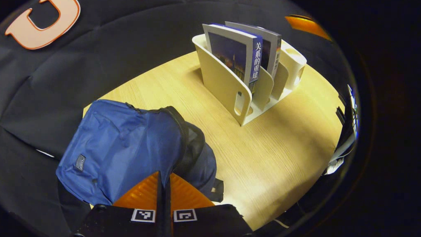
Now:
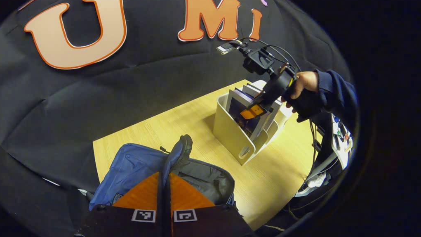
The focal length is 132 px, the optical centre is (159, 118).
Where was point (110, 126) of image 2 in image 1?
[95, 90]
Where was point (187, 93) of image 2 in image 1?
[172, 46]
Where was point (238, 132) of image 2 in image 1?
[226, 74]
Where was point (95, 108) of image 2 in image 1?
[74, 74]
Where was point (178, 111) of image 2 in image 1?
[166, 67]
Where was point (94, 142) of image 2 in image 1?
[84, 109]
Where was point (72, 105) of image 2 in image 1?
[54, 75]
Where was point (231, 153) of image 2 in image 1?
[226, 108]
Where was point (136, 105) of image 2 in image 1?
[114, 64]
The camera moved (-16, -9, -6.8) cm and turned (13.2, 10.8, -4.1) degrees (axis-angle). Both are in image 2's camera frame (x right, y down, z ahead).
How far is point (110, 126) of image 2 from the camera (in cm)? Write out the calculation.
Same point in image 1: (95, 90)
Lens distortion: too large to triangulate
Depth by eye ≈ 56.6 cm
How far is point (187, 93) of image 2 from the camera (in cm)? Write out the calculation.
Same point in image 1: (172, 46)
Lens distortion: too large to triangulate
Depth by eye ≈ 63.2 cm
